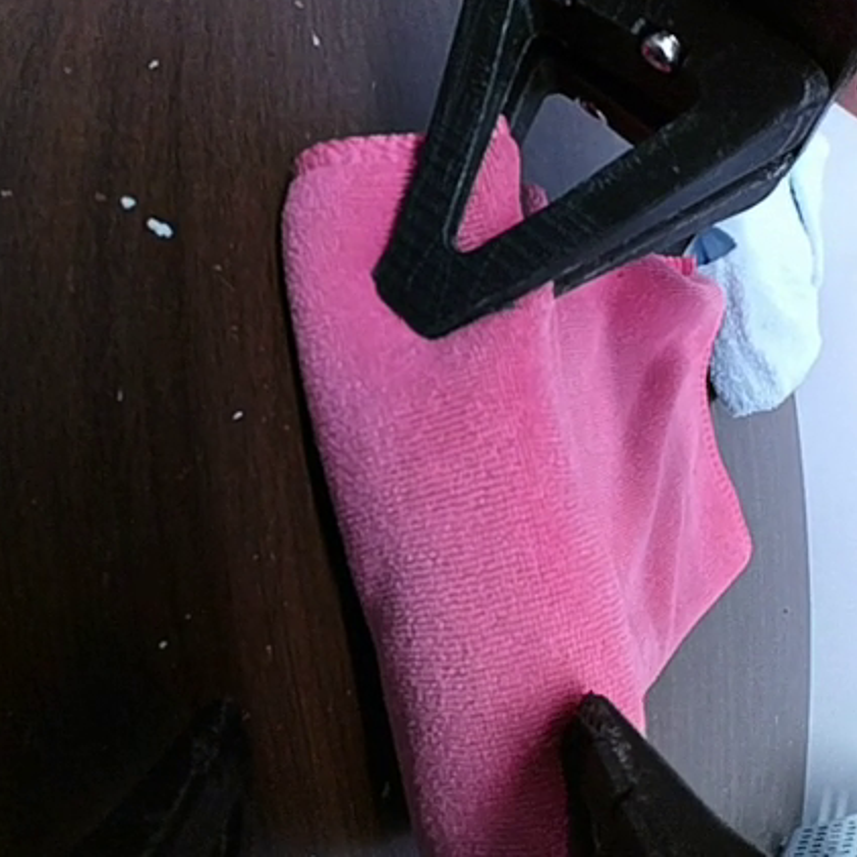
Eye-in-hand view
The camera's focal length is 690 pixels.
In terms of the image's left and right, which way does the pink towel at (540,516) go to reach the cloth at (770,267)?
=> right
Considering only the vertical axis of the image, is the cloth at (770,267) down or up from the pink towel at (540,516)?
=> up
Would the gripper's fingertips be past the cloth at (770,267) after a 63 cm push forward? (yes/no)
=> yes
